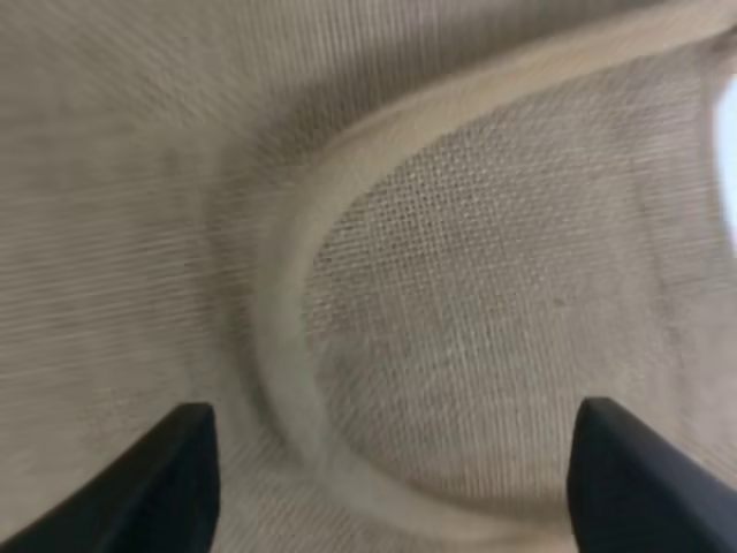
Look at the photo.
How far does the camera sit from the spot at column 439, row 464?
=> I'd say 20.3 cm.
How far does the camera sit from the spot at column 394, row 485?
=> I'd say 20.3 cm.
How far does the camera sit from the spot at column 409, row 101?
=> I'd say 18.5 cm.
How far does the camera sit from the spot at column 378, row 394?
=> I'd say 19.8 cm.
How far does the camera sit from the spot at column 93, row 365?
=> I'd say 18.8 cm.
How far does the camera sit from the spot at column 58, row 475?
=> I'd say 19.2 cm.
